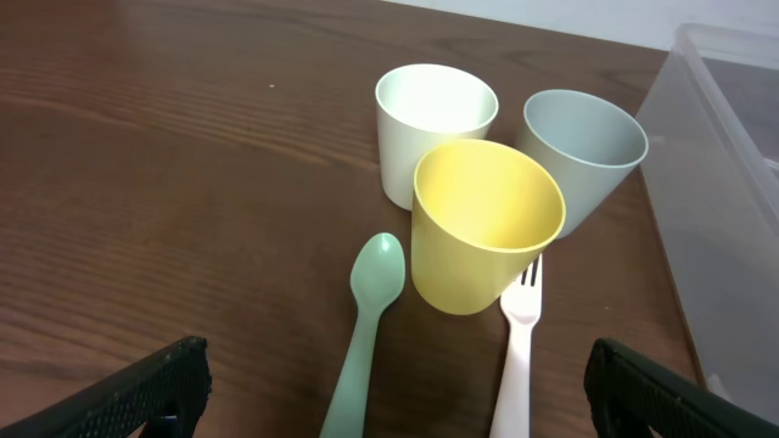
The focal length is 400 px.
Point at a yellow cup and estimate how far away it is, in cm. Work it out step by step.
Location: (488, 211)
Edge pixels: (488, 141), (488, 305)
Size in pixels = 305 - 141 = 164 px
Real size ≈ 9.3 cm
Depth = focal length * real size / size in pixels = 400 * 9.3 / 164 = 22.7 cm
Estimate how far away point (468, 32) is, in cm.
50.7
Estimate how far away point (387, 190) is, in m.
0.288
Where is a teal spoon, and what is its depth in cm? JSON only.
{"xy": [380, 263], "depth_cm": 25.1}
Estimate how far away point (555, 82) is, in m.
0.446
